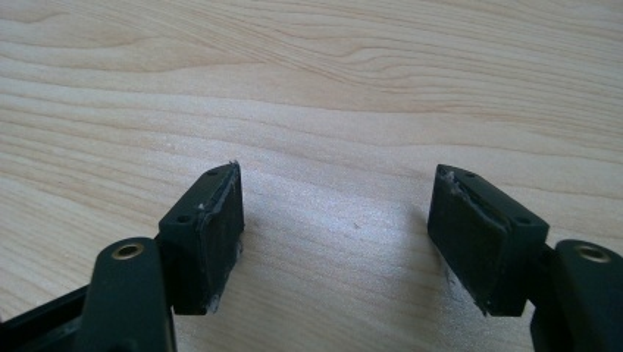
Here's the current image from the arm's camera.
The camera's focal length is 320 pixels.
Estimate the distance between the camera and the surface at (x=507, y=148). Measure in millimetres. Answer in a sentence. That's 121 mm.
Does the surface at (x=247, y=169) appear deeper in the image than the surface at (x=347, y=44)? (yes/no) No.
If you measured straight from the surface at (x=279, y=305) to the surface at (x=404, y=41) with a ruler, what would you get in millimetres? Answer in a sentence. I get 128 mm.
